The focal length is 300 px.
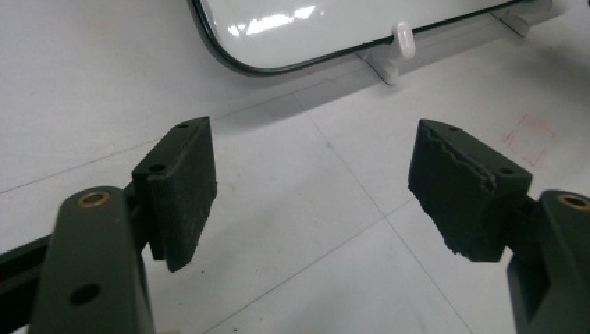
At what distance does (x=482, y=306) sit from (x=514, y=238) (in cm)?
8.9

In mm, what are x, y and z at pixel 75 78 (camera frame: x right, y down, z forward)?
(-121, -49, 165)

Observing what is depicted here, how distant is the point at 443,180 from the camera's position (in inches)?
3.58

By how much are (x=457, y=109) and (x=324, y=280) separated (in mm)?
154

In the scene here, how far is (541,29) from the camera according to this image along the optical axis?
11.35 inches

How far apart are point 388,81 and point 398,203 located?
0.091 meters

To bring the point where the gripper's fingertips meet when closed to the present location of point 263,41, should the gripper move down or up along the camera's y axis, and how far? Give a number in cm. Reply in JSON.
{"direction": "up", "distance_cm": 5.7}

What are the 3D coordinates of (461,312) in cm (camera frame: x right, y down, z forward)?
(7.7, 6.7, 13.9)

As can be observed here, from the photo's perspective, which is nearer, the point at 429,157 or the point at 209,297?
the point at 429,157

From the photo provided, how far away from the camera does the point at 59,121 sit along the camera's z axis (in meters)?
0.150

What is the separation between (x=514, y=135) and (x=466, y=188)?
6.55 inches

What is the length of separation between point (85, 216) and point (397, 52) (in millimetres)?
183

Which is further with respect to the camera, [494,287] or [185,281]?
[494,287]

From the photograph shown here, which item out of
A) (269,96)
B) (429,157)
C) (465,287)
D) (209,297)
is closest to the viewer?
(429,157)

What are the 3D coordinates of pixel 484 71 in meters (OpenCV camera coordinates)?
(0.151, -0.076, 0.238)

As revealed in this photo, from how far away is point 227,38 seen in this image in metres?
0.139

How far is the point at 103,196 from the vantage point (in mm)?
73

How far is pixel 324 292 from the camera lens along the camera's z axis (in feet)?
0.434

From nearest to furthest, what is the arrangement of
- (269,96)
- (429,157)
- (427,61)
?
(429,157), (269,96), (427,61)

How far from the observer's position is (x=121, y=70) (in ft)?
0.570

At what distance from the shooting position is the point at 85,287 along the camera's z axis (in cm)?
5.1

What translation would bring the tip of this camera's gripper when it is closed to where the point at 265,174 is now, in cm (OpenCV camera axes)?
(-2.0, 0.8, 4.9)

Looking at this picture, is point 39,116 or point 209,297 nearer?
point 209,297

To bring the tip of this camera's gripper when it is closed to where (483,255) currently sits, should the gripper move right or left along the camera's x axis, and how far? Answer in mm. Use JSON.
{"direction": "right", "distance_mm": 47}

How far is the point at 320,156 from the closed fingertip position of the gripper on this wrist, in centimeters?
6.2

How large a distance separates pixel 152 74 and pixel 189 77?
0.069 ft

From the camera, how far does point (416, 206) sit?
0.537 feet
